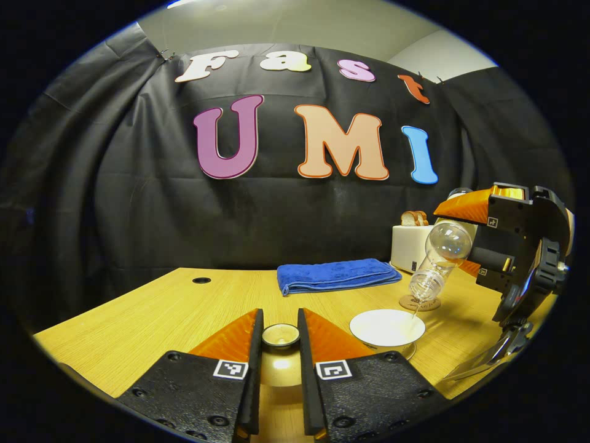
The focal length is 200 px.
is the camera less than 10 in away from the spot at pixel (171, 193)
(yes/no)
No.

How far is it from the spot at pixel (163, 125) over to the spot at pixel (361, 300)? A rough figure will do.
My estimate is 88 cm.

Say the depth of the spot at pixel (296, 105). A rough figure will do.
62 cm.

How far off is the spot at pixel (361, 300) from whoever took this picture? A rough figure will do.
That's 37 cm.

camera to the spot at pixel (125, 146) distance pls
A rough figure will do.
The depth is 45 cm.

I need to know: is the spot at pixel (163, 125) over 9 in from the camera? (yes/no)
Yes.

